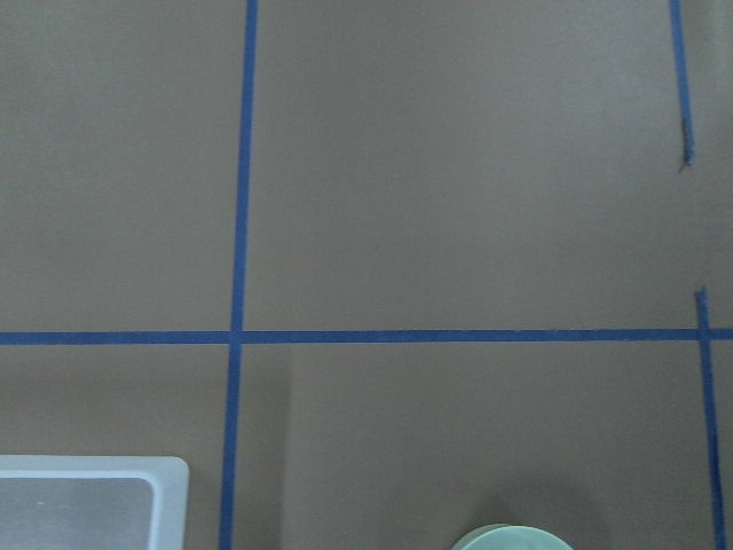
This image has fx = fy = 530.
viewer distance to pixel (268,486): 41.4 centimetres.
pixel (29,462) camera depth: 40.2 centimetres.
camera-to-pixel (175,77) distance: 45.9 centimetres.
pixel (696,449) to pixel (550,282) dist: 18.4 centimetres.
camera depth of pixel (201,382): 42.2 centimetres.
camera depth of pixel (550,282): 45.5 centimetres.
